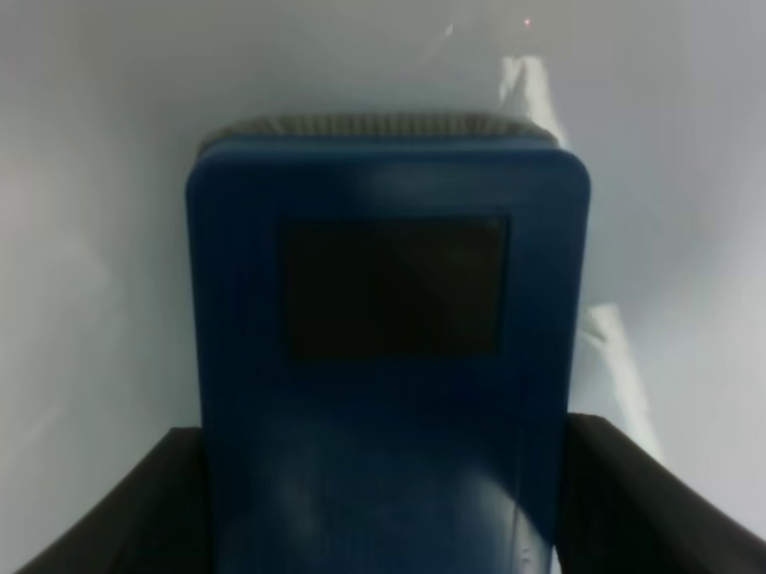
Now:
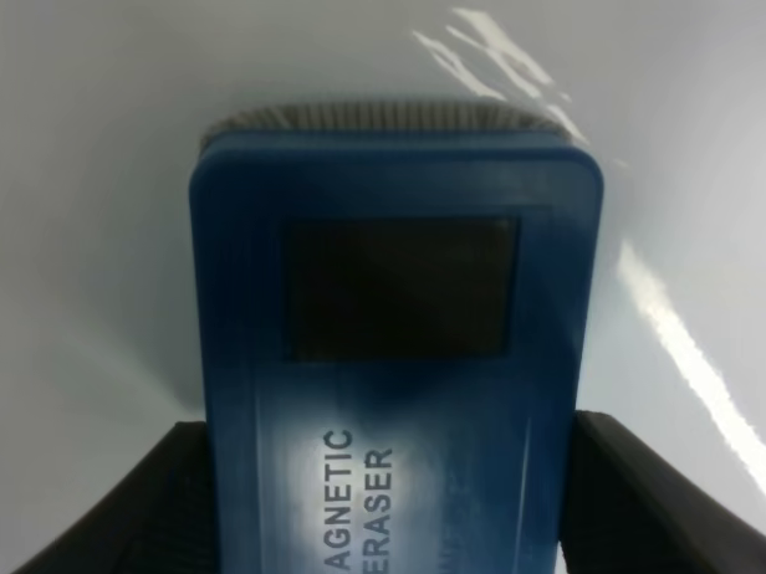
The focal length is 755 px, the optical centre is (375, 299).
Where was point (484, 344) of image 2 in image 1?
moved
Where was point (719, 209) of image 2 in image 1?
out of view
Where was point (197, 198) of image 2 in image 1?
on the gripper
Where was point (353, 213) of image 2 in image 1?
moved
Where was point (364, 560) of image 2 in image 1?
out of view
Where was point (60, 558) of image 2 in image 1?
on the gripper
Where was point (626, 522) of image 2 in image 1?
on the gripper
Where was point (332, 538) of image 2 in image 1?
out of view
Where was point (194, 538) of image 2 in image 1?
on the gripper
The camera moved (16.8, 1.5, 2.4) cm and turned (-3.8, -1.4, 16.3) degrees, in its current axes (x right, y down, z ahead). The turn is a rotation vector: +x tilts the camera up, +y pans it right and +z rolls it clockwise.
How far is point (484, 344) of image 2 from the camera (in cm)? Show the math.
In image 1: it moved, so can't triangulate
Estimated depth ≈ 10.5 cm
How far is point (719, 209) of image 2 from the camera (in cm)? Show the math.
In image 1: out of view, so can't triangulate
Estimated depth ≈ 12.1 cm
